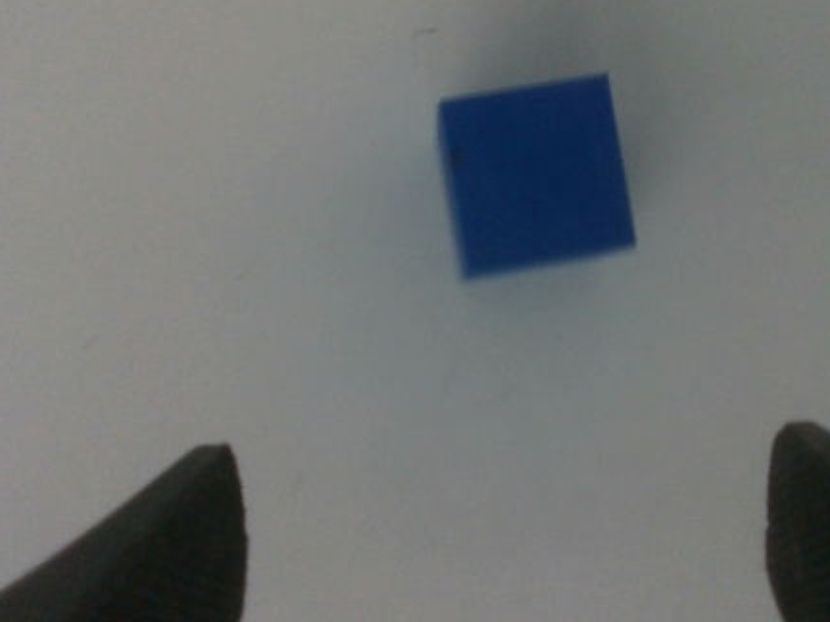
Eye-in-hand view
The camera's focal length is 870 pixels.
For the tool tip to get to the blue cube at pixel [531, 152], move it 10 mm right, 14 mm up and 156 mm forward.
